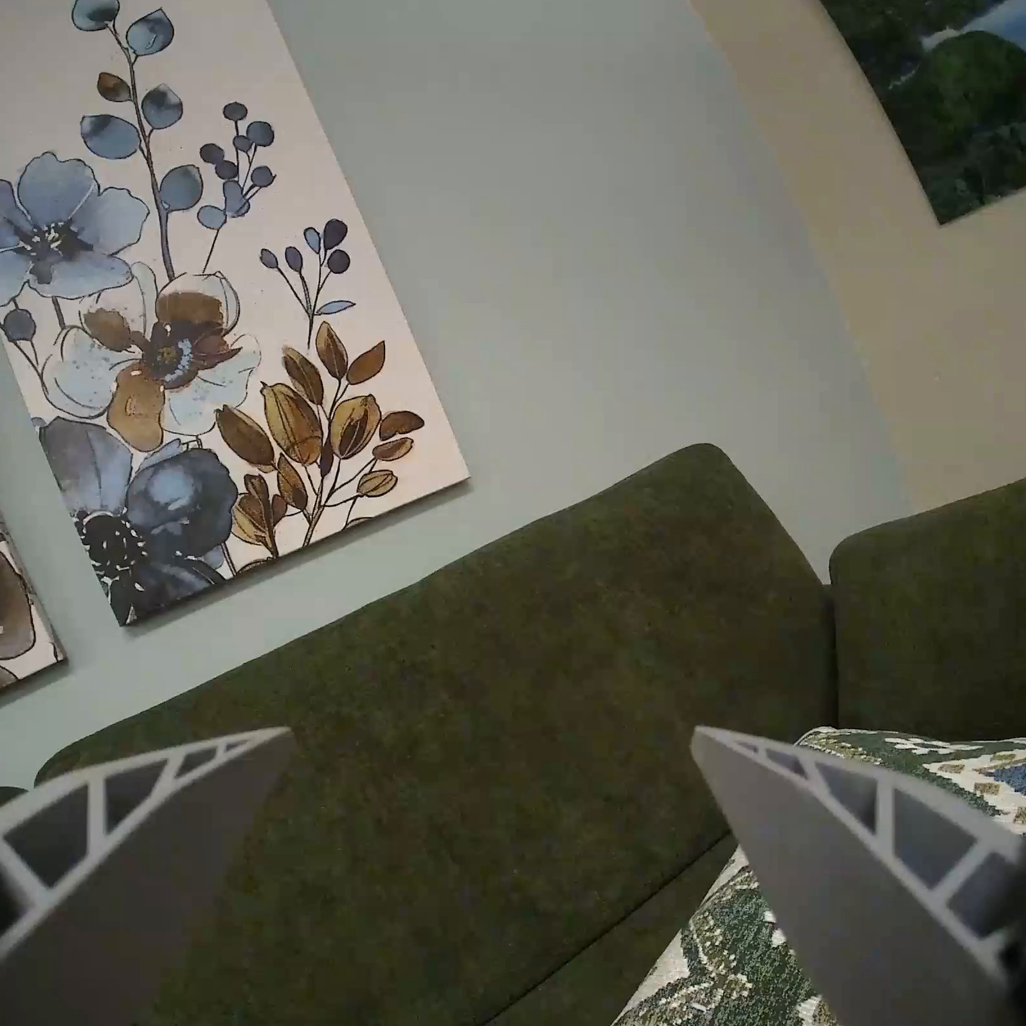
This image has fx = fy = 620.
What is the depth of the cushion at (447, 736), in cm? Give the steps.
Real span ≈ 43.4 cm
Endpoints: (381, 600), (559, 967)
Span in pixels = √((559 − 381)² + (967 − 600)²) = 408 px
Distance = focal length × real span / span in pixels = 620 × 43.4 / 408 = 66.0 cm
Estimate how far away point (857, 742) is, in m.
0.41
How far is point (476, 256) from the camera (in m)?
1.15
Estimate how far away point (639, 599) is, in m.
0.77
